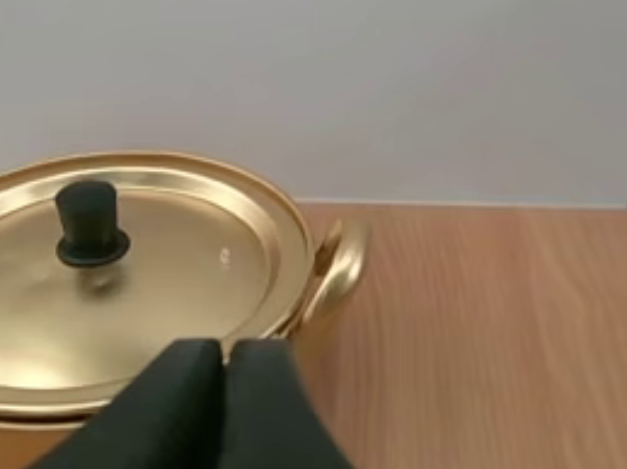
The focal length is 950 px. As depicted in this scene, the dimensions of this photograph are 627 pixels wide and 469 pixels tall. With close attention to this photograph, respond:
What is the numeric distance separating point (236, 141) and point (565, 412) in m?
0.230

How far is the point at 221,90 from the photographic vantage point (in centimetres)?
50.4

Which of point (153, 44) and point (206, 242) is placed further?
point (153, 44)

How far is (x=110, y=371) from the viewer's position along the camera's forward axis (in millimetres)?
310

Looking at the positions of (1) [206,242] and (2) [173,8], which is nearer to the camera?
(1) [206,242]

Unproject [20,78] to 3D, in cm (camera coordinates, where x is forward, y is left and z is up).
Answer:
(50.9, 15.9, 8.5)

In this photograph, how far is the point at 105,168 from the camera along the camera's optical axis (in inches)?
16.27

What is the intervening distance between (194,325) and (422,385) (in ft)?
0.410

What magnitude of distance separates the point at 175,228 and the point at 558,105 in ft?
0.743

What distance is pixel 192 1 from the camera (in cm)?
47.7

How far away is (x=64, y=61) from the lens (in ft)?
1.645

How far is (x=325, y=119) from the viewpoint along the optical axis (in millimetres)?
509

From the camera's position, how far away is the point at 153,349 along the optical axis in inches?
12.51

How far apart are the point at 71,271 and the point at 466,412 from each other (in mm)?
170

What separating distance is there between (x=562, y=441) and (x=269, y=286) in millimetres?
137

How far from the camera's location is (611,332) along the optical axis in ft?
1.433

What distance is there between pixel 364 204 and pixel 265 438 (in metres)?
0.445

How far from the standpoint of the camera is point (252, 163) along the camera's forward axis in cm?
52.7

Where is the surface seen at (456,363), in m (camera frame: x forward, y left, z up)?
(0.423, -0.063, -0.056)

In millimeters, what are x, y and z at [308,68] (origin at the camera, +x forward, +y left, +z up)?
(493, 3, 88)
